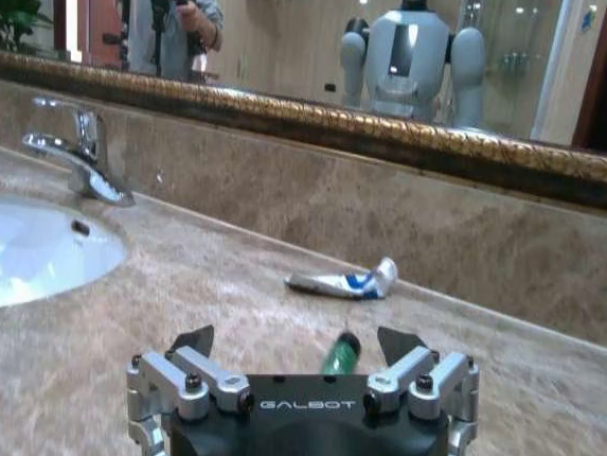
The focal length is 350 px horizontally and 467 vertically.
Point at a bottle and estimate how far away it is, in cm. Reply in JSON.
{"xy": [344, 354], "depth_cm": 29.2}
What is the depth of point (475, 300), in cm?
48.5
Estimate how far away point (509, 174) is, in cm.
44.9
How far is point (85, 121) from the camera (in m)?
0.602
